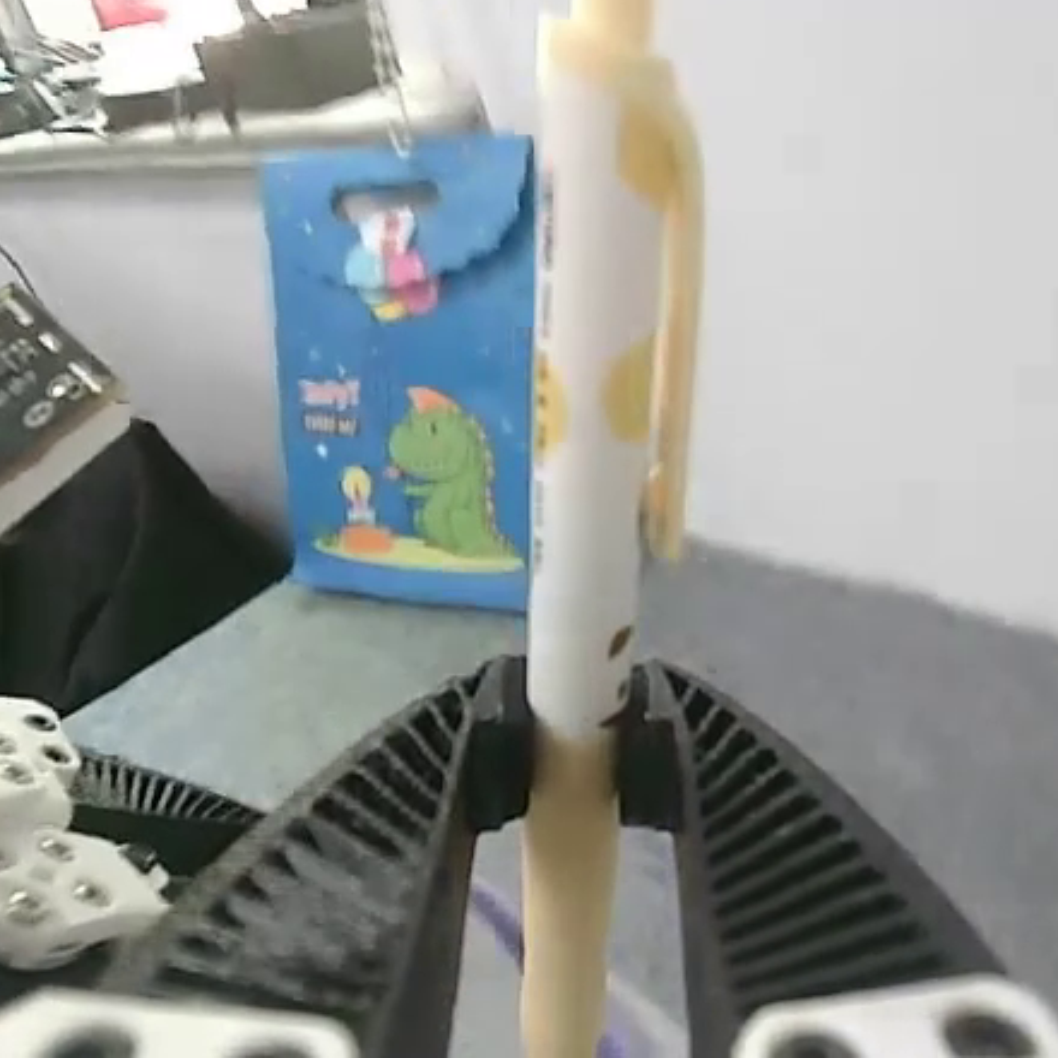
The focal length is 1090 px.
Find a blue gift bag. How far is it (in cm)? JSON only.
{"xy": [402, 385], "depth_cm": 69.5}
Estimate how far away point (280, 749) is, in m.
0.587
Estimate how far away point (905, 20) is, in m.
0.485
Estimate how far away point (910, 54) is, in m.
0.490
